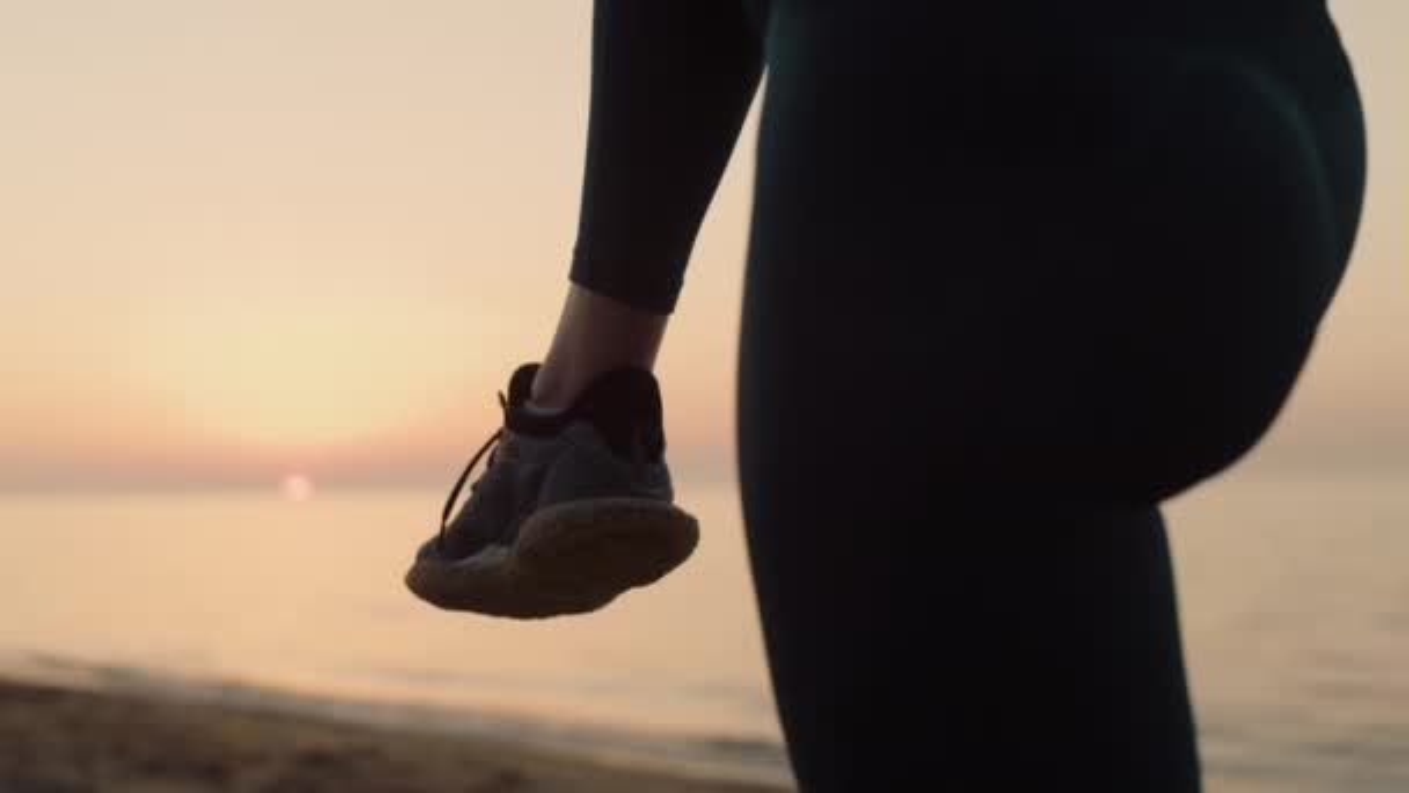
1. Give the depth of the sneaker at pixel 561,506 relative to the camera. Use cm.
Close to 151.7 centimetres.
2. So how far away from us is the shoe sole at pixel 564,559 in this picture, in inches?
The shoe sole at pixel 564,559 sits about 59.0 inches away.
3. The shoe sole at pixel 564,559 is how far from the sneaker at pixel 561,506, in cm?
They're about 3.9 centimetres apart.
